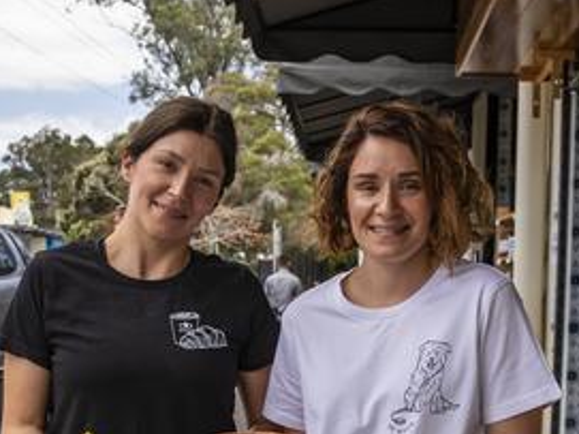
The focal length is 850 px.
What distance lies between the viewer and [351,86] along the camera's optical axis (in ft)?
18.0

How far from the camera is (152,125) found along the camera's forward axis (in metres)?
1.80

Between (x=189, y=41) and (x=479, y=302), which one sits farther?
(x=189, y=41)

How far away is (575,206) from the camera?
189 inches

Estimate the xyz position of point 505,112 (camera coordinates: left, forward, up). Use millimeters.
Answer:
(-2237, 8858, 1078)

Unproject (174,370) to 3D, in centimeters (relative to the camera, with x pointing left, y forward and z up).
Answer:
(23, 168, -30)

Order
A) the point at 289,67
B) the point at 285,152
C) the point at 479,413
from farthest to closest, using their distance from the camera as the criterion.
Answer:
the point at 285,152 > the point at 289,67 > the point at 479,413

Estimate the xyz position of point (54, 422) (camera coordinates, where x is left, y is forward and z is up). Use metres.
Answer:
(0.48, 1.73, -0.42)

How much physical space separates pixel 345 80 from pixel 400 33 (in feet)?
2.40

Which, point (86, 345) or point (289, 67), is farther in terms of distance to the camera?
point (289, 67)

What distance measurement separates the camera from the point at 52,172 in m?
56.7

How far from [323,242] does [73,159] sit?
52420 millimetres

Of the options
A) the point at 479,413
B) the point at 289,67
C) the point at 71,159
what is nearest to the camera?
the point at 479,413

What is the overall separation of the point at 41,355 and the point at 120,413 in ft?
0.65

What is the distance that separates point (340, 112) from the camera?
9.99 meters

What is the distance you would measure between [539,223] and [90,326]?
4.04 meters

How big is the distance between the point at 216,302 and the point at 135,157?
0.35 metres

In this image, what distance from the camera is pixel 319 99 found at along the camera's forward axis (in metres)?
8.45

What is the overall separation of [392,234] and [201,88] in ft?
106

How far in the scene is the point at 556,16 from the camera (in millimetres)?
4069

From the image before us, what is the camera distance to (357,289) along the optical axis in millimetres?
1568

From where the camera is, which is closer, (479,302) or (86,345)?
(479,302)

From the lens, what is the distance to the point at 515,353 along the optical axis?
4.52ft
